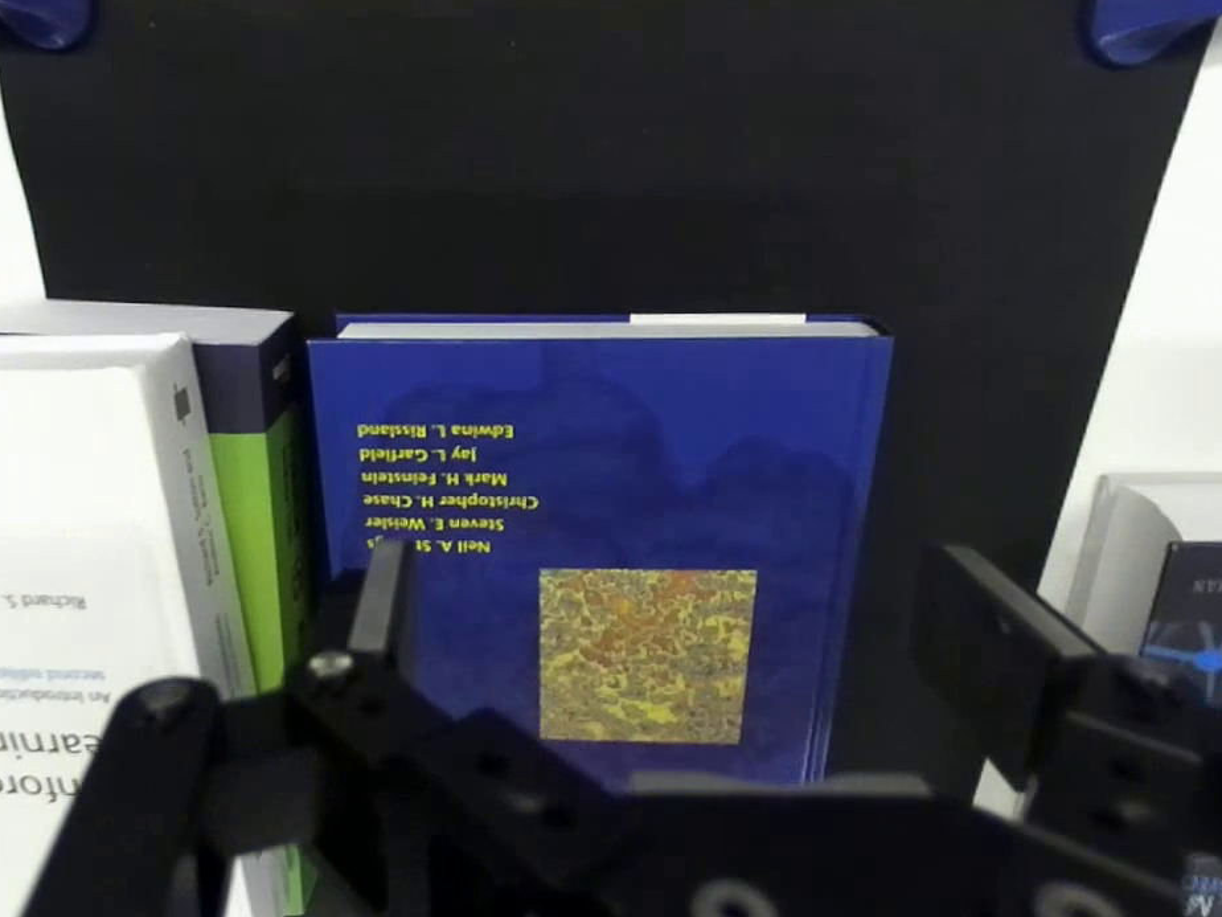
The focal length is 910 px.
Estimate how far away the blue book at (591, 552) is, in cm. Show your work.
Real size ≈ 18.1 cm
Edges: (328, 552), (856, 552)
Size in pixels = 856 − 328 = 528 px
Depth = focal length × real size ÷ size in pixels = 910 × 18.1 ÷ 528 = 31.2 cm
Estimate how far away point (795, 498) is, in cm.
29.9
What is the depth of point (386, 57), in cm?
28.5
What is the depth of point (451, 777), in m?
0.089
